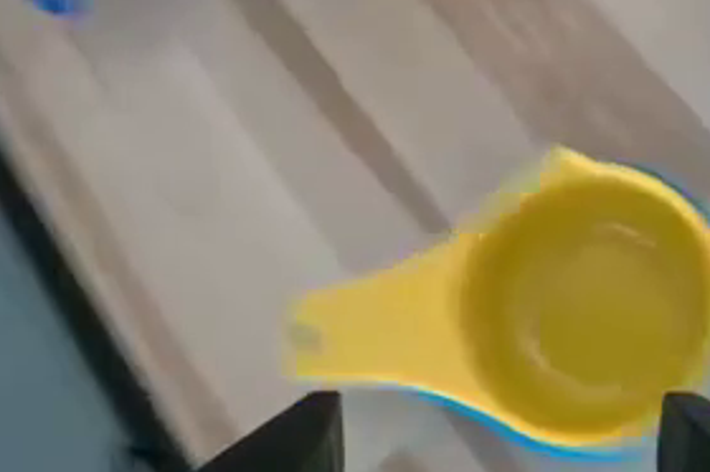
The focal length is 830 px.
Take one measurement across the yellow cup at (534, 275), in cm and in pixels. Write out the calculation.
True size: about 7.9 cm
Opposite edges: (495, 425), (568, 150)
Apparent size = sqrt((568 - 495)^2 + (425 - 150)^2) = 285 px
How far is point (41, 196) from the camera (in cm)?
36.7
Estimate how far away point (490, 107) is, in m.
0.30
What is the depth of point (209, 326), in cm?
33.2
